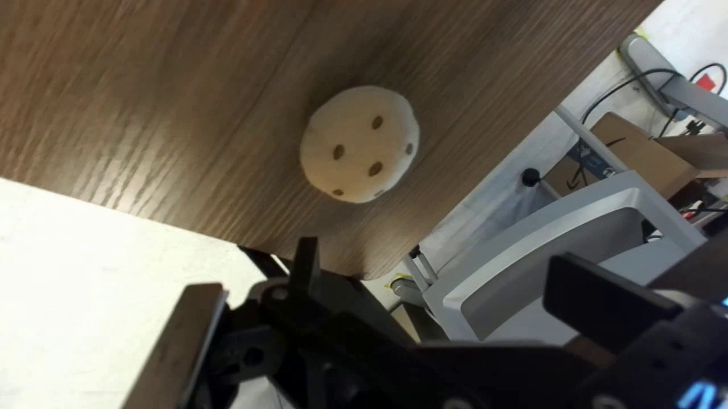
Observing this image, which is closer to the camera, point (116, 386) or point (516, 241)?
point (516, 241)

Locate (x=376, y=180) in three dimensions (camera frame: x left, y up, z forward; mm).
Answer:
(-5, 10, 173)

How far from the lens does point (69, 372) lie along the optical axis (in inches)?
51.65

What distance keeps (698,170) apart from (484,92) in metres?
1.50

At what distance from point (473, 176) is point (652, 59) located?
163.0 cm

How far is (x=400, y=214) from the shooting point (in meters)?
0.24

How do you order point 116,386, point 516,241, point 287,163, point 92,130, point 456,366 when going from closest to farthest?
point 456,366 → point 92,130 → point 287,163 → point 516,241 → point 116,386

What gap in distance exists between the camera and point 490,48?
190mm

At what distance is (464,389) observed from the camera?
0.07 metres

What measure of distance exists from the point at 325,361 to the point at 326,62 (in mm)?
122

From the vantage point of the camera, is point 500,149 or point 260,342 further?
point 500,149

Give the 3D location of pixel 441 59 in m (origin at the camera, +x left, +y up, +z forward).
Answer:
(-0.034, 0.065, 0.185)

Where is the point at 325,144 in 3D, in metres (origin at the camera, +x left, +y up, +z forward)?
(0.015, 0.024, 0.166)

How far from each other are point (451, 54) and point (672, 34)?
1.73 m

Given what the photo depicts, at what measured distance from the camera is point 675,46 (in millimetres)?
1504

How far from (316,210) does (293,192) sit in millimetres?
18

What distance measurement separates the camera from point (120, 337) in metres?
1.31

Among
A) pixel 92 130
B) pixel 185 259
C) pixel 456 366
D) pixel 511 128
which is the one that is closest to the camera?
pixel 456 366

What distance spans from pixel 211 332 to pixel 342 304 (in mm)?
147

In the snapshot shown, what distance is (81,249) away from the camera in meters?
1.05

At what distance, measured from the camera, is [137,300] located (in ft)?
4.06

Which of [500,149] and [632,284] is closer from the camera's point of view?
[632,284]

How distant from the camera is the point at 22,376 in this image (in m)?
1.25
